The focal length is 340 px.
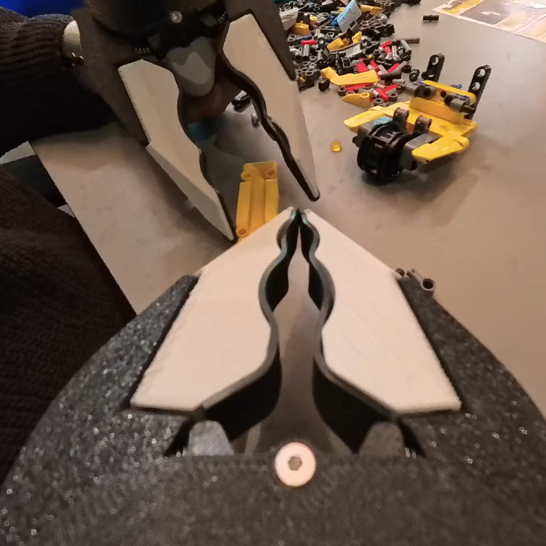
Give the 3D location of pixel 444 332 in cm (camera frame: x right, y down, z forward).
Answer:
(4.0, 1.3, 7.7)

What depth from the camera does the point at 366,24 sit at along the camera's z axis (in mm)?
325

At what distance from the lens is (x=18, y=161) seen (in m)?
0.322

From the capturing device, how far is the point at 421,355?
73mm

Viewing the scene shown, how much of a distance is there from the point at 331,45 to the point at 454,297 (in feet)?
0.918

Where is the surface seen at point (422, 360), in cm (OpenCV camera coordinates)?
(3.2, 1.8, 7.2)

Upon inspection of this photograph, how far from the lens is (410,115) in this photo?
0.719 feet

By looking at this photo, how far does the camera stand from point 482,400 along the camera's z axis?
0.064 m

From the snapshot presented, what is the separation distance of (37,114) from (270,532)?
1.137 ft

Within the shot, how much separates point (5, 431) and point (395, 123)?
244mm

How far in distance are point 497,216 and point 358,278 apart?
0.453 ft

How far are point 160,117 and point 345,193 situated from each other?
112mm

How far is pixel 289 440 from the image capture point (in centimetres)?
14.2

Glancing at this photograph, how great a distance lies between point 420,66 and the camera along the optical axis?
28.1 centimetres

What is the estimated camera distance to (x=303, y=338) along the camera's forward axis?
16.3cm

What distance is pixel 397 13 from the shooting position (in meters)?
0.348

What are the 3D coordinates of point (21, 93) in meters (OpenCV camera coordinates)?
(-0.192, -0.141, 0.274)

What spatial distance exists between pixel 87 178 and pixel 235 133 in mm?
113
